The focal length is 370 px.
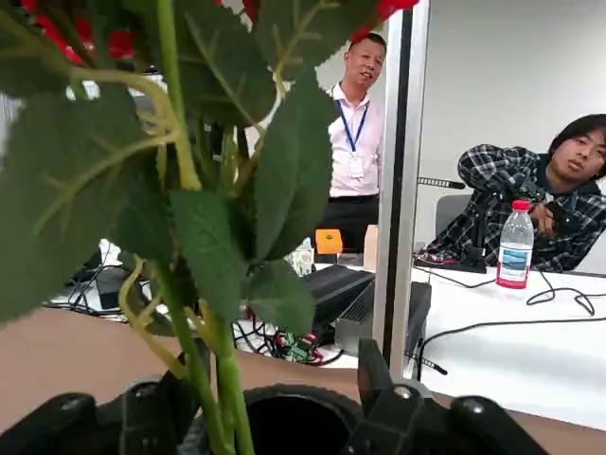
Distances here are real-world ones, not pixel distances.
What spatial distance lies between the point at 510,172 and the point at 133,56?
5.555 feet

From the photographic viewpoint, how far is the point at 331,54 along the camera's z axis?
0.111 metres

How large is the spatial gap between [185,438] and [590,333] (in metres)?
0.790

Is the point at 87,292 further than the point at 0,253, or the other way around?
the point at 87,292

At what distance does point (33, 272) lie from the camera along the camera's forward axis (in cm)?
7.5

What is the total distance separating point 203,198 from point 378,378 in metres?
0.075

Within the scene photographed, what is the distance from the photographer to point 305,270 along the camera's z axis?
0.914 m

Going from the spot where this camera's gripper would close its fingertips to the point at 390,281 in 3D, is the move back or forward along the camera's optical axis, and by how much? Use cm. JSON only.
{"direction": "forward", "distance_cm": 28.4}

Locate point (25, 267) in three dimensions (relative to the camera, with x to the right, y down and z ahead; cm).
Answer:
(-5.7, 0.7, 7.4)

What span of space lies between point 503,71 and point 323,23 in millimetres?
2706

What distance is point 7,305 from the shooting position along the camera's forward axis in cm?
7.2

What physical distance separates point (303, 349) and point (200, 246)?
0.528 metres

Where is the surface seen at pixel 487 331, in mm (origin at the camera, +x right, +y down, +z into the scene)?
(335, 181, 669)

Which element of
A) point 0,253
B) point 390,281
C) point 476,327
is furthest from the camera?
point 476,327

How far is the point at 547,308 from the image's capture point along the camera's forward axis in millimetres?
771

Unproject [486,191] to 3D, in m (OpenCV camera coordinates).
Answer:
(0.790, -0.177, 1.591)

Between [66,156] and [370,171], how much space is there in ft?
5.385

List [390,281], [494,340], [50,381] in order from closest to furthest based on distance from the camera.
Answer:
[390,281] < [50,381] < [494,340]

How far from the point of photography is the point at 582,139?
1365 millimetres

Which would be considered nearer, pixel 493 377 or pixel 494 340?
pixel 493 377

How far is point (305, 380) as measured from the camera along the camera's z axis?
0.510 metres

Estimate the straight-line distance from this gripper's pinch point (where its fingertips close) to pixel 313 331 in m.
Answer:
0.483

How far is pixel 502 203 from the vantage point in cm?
152.1

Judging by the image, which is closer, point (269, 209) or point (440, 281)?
point (269, 209)

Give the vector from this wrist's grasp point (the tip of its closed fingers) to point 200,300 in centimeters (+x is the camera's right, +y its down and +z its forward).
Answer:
(-2.2, -3.1, -5.0)

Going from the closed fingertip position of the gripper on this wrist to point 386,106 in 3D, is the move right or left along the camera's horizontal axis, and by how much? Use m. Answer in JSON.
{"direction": "right", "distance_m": 0.098}

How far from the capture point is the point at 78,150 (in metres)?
0.077
